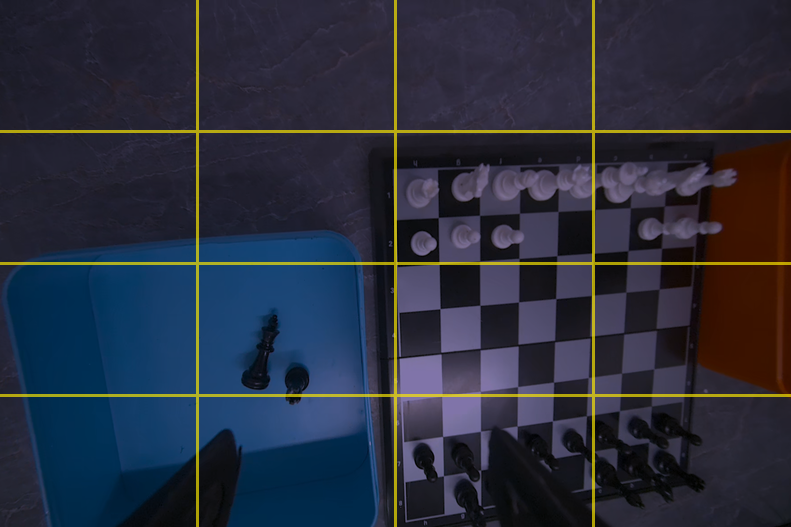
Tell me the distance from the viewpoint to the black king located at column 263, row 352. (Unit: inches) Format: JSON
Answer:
{"value_in": 8.4}
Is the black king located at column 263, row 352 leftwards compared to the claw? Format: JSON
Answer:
{"value": true}
